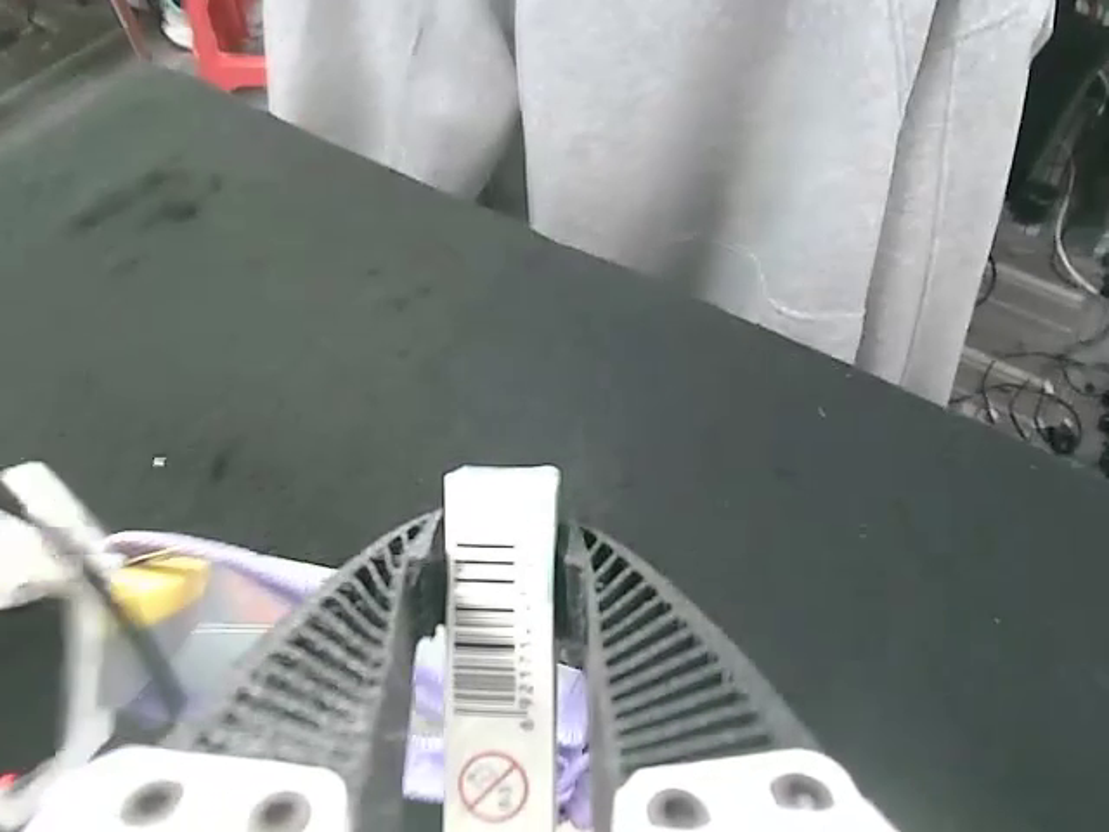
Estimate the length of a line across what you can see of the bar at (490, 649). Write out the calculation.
True size ≈ 1.7 cm
Edges: (446, 649), (553, 649)
Size in the image = 553 - 446 = 107 px
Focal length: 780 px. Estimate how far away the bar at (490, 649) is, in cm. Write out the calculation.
Distance = focal length * true size / size in the image = 780 * 1.7 / 107 = 12.4 cm
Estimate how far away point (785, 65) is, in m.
0.451
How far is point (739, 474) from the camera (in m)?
0.418
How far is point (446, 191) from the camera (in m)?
0.572
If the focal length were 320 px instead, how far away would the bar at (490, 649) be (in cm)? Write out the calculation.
Distance = focal length * true size / size in the image = 320 * 1.7 / 107 = 5.1 cm
